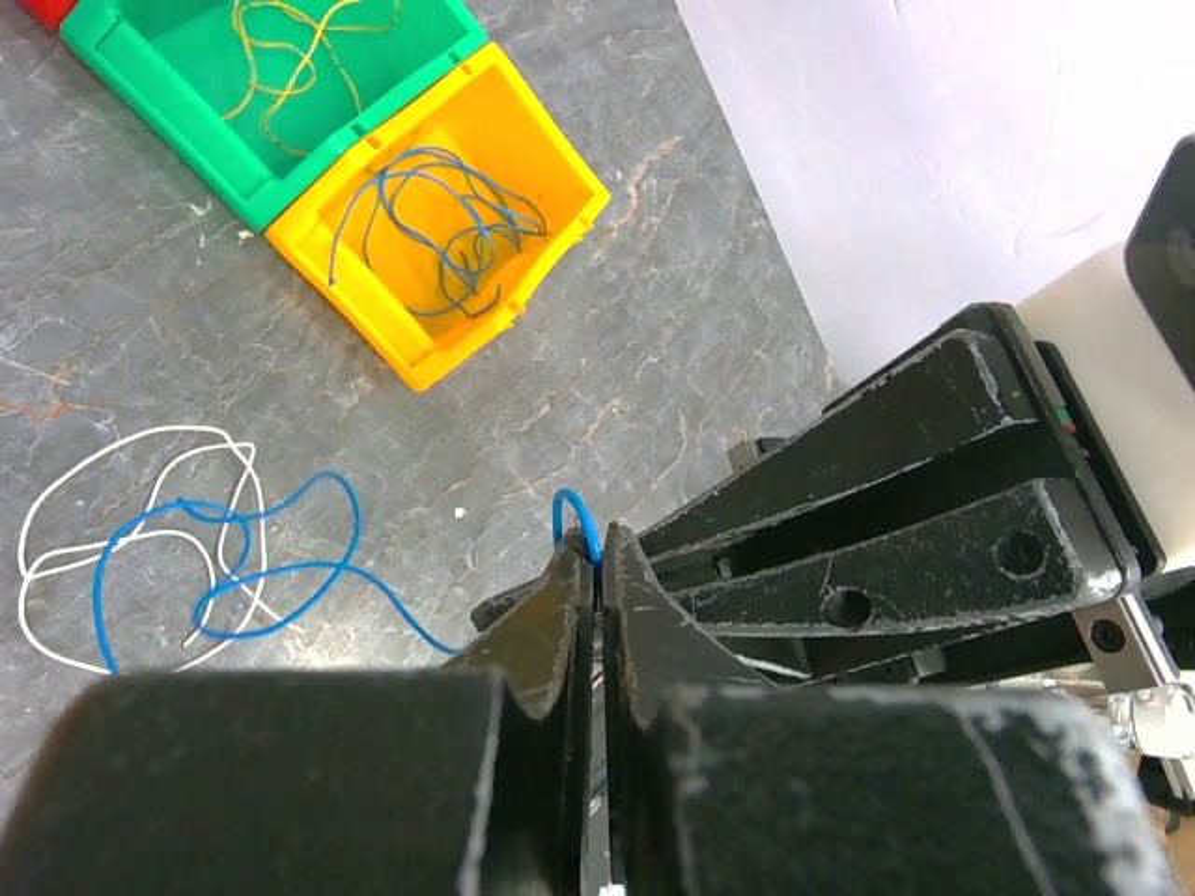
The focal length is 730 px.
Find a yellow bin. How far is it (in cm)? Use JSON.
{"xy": [482, 112], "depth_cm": 47.4}
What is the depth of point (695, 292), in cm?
65.0
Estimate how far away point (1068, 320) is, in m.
0.147
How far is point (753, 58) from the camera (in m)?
0.718
